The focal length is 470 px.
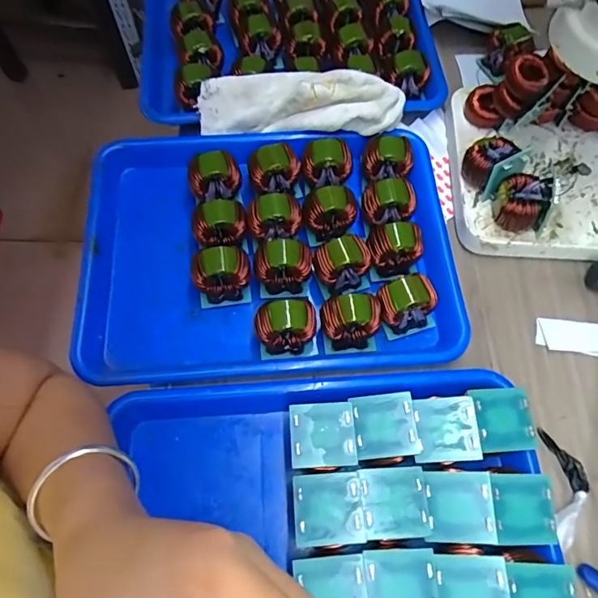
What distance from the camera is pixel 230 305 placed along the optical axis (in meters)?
0.428

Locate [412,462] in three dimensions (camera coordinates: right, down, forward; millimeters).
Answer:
(82, 118, 338)

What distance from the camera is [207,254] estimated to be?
396 mm

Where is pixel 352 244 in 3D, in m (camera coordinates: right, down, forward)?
(0.046, -0.047, 0.404)

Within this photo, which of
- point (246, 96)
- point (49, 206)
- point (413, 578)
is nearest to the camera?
point (413, 578)

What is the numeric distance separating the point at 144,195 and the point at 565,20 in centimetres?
40.2

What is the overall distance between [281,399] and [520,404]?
7.16 inches

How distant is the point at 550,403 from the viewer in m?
0.403

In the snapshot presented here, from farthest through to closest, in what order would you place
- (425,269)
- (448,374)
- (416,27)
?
(416,27), (425,269), (448,374)

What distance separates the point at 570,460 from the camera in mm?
372

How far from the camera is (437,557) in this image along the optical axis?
30.9 cm

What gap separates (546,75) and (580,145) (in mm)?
91

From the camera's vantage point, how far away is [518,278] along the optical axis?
45.2cm

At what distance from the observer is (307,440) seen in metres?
0.338

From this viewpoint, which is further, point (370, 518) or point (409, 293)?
point (409, 293)

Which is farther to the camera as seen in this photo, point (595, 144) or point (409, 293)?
point (595, 144)

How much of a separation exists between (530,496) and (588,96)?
1.246 feet

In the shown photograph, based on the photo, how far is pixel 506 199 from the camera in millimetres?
421

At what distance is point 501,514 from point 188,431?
0.239m

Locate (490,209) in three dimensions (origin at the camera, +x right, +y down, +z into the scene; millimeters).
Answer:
(184, -86, 450)

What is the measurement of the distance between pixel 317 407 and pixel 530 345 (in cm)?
21.4

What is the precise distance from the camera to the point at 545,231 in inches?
17.29

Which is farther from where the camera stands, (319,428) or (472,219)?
(472,219)
